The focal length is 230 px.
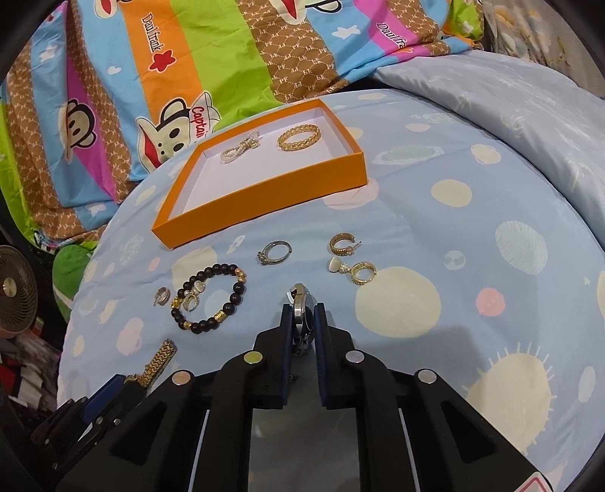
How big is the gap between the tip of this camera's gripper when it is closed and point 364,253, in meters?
0.057

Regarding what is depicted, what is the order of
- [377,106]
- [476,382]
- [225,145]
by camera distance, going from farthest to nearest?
[225,145], [377,106], [476,382]

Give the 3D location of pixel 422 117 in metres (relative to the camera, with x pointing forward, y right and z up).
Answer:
(0.242, 0.156, 0.181)

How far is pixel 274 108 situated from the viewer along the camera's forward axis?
0.391 meters

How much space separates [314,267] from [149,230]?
0.247m

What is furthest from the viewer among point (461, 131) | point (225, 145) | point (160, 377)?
point (225, 145)

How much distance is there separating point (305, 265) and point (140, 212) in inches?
12.82

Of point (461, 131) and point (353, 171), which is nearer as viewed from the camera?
point (353, 171)

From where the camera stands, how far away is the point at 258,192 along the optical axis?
0.599 ft

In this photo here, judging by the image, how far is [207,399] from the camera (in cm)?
6.2

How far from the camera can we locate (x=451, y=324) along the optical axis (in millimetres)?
104

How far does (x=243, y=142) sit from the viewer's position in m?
0.308

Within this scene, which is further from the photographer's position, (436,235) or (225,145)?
(225,145)

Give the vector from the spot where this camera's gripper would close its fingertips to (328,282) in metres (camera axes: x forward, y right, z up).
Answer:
(0.015, 0.014, 0.020)

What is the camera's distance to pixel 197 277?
17.7cm

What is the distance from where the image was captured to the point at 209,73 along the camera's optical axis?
37.0 cm

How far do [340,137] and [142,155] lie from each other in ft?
1.528

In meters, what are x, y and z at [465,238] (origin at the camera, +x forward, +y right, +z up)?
(0.129, 0.108, 0.011)

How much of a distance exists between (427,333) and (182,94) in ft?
1.933

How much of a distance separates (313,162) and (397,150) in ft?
0.294

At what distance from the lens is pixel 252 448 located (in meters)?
0.094

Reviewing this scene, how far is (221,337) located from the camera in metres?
0.143

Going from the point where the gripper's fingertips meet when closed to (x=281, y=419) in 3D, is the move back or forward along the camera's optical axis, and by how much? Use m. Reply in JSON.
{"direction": "back", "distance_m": 0.028}

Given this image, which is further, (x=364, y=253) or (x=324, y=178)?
(x=324, y=178)

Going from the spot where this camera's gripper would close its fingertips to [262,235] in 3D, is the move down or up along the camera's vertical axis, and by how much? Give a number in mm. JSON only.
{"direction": "up", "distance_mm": 52}

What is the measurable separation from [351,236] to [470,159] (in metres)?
0.152

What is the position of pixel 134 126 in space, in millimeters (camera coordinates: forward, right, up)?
(386, -406, 305)
